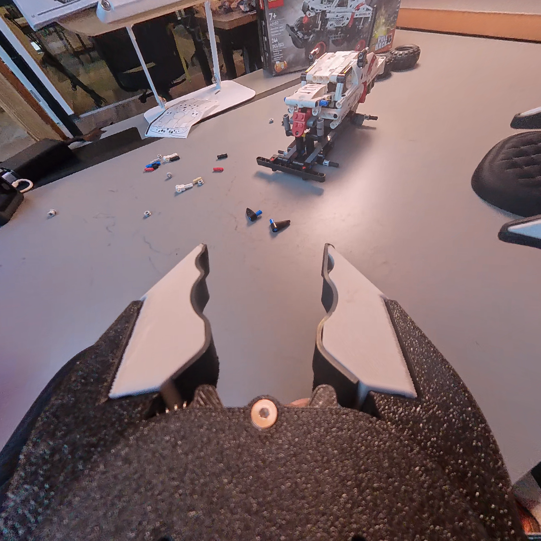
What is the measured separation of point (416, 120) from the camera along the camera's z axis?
0.326m

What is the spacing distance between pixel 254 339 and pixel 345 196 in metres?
0.188

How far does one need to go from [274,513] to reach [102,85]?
15.688 ft

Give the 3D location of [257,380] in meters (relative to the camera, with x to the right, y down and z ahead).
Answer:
(-0.010, 0.080, 0.164)

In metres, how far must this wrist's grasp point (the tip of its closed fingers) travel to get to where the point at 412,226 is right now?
0.156

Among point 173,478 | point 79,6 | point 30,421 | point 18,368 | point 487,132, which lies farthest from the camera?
point 79,6

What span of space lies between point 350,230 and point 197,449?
8.71 inches

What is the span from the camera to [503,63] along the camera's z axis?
0.378 meters

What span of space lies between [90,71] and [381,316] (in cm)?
536.8

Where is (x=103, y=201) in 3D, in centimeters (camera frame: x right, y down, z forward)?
(-24.7, -10.2, 33.6)

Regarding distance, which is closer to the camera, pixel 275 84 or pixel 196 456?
pixel 196 456

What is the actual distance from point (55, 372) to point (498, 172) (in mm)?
440

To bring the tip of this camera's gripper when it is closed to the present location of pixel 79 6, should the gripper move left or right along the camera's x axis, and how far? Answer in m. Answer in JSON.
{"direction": "left", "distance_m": 0.263}

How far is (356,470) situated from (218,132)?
1.558 ft

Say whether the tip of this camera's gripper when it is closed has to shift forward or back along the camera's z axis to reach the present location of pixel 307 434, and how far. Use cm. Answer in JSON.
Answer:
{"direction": "back", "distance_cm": 10.4}

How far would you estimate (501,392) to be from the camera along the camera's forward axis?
5.42 inches

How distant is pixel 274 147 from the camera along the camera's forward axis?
13.68 inches

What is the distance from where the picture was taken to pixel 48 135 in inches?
73.08

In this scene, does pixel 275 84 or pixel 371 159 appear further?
pixel 275 84

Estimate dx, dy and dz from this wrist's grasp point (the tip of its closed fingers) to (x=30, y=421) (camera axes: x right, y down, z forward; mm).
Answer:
(-165, 118, 3)

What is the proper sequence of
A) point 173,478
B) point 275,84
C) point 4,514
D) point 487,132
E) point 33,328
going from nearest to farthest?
point 173,478 → point 4,514 → point 33,328 → point 487,132 → point 275,84

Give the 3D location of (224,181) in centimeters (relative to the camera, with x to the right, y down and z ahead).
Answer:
(-6.4, -12.5, 31.7)

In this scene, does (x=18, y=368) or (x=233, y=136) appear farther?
(x=233, y=136)

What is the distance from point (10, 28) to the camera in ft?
6.825

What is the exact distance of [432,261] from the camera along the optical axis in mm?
196

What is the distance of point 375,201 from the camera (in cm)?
24.8

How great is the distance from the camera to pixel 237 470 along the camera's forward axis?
4.4 cm
